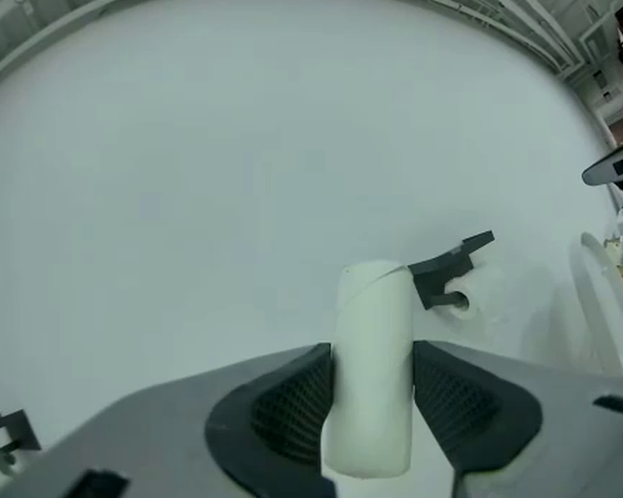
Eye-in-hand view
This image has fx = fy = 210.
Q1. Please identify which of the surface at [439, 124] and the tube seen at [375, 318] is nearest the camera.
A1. That's the tube seen at [375, 318].

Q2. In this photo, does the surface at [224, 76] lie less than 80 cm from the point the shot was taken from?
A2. Yes

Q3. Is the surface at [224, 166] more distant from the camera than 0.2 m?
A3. Yes

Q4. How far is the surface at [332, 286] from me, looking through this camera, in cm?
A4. I'd say 37.0 cm.

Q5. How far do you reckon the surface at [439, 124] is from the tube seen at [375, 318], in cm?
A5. My estimate is 64.9 cm.

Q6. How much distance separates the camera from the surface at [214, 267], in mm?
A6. Roughly 360 mm from the viewpoint.

